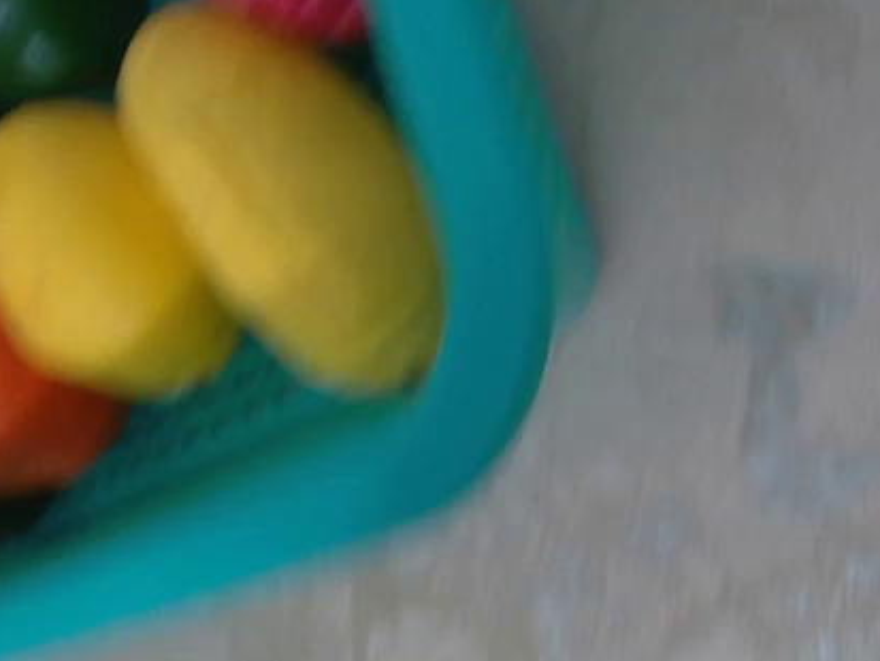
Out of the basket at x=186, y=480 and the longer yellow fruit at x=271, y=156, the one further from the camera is the basket.
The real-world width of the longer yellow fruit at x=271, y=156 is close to 1.9 in.
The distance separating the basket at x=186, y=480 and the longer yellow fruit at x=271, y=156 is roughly 5.6 in.
